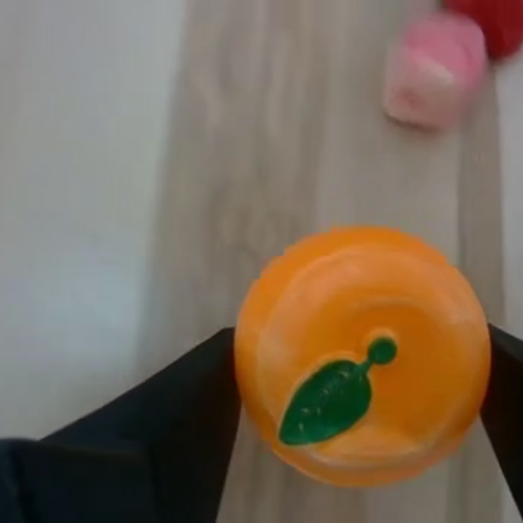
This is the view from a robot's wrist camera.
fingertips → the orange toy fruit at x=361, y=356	3 centimetres.
